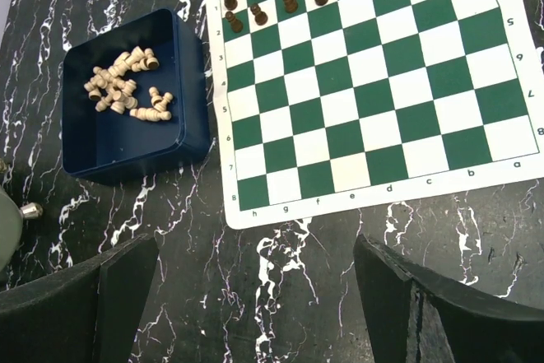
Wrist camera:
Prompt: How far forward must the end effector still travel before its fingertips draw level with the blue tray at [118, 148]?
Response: 29.4 centimetres or so.

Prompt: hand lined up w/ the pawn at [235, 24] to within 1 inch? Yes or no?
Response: no

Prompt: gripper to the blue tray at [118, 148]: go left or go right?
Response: Going by the photo, left.

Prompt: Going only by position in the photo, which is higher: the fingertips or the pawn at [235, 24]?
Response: The pawn at [235, 24] is higher in the photo.

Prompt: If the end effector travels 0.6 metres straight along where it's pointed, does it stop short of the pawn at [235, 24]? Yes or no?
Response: no

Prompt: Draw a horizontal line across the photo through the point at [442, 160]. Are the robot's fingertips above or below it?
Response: In the photo, the robot's fingertips are below the point at [442, 160].

